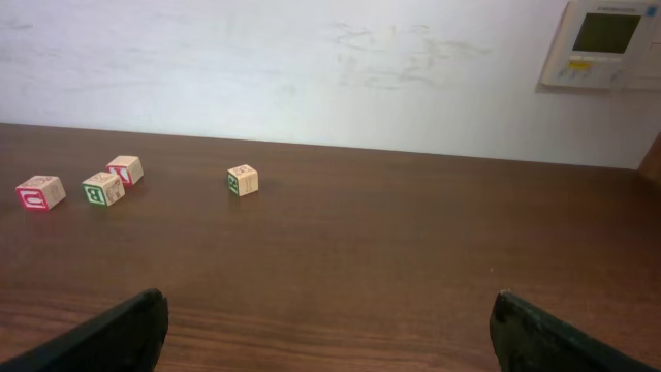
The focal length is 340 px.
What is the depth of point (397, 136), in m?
0.622
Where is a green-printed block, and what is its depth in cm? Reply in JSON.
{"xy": [93, 190], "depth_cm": 41.2}
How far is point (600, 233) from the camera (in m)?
0.441
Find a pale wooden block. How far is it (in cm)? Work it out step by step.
Location: (242, 175)
Edge pixels: (242, 165), (242, 195)
Span in the image = 195 - 165 = 30 px
Physical span ~ 4.2 cm
Depth = focal length * physical span / span in the image = 340 * 4.2 / 30 = 47.6 cm
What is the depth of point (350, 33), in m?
0.539
